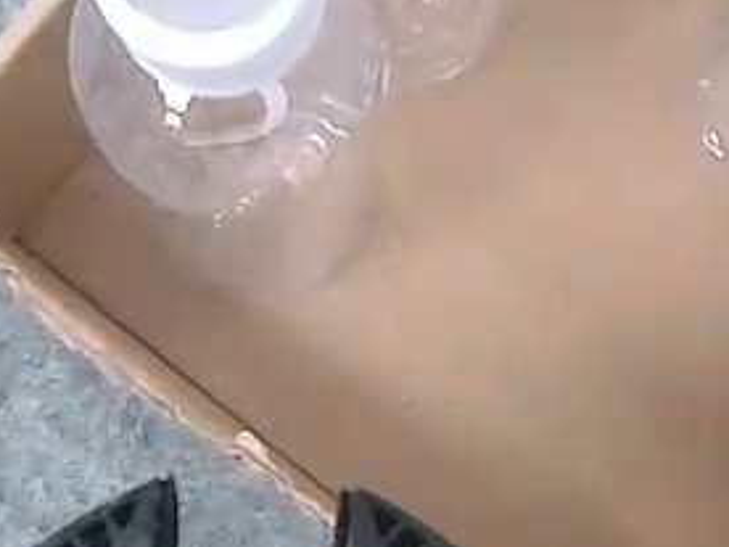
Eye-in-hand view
Of the two, the surface at <64, 498> and the cardboard box near <104, 336>, which one is farther back?
(A) the surface at <64, 498>
(B) the cardboard box near <104, 336>
=> A
Give me the range from the camera to the surface at <141, 93>.
(A) 143mm
(B) 241mm
(C) 405mm
=> A
Say the depth of the surface at <315, 408>.
(A) 122mm
(B) 240mm
=> B
What's the depth of the surface at <410, 165> in this frame?
(A) 459mm
(B) 258mm
=> B
In three-dimensional space, how far apart are the cardboard box near <104, 336> and the surface at <410, 165>?
(A) 174mm
(B) 92mm
=> B
Measure how far the surface at <315, 408> and the surface at <503, 424> are from each other.
(A) 73mm
(B) 20mm
(C) 39mm
(D) 137mm
=> C
